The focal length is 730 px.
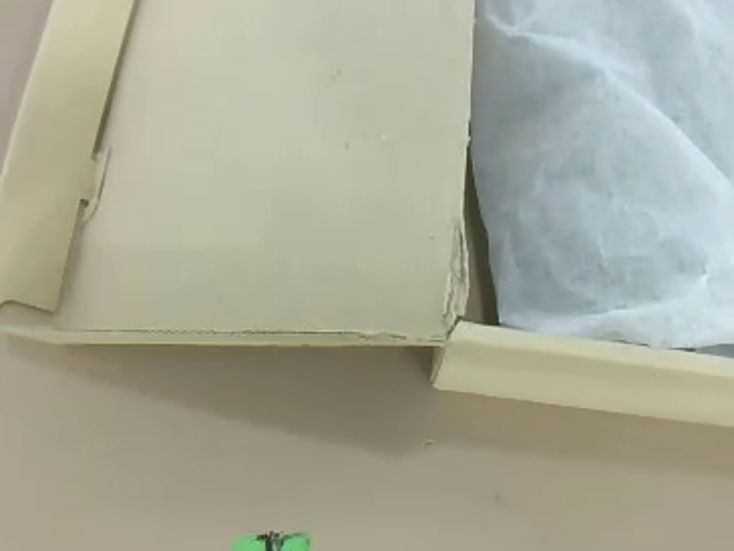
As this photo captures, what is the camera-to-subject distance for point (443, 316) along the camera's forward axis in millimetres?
194

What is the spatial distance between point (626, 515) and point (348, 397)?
0.435 ft

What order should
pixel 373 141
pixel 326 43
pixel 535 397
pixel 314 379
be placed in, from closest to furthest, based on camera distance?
pixel 373 141 → pixel 326 43 → pixel 535 397 → pixel 314 379

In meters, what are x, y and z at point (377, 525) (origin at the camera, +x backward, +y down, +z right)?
(-0.295, 0.105, 0.006)

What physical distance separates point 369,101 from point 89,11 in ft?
0.647

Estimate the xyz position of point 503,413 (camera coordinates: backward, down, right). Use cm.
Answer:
(-30.4, 5.8, 5.9)

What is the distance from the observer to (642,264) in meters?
0.208

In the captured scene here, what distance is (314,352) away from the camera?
31.7 centimetres

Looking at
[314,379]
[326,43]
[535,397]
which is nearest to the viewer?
[326,43]

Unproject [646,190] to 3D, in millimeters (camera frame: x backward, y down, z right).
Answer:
(-217, -28, 88)

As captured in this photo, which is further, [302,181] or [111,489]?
[111,489]

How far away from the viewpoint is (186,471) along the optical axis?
306mm

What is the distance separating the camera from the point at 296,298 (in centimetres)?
22.1

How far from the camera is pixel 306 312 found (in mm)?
217

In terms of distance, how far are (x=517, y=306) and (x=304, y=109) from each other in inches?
3.88

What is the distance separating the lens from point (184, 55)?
0.332 m

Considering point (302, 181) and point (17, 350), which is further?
point (17, 350)

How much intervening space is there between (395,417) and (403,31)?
0.159 meters

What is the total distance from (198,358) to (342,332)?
0.134 m

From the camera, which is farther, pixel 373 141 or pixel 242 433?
pixel 242 433

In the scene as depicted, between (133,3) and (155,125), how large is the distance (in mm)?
93

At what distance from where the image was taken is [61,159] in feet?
1.079

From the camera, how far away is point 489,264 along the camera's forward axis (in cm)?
27.1
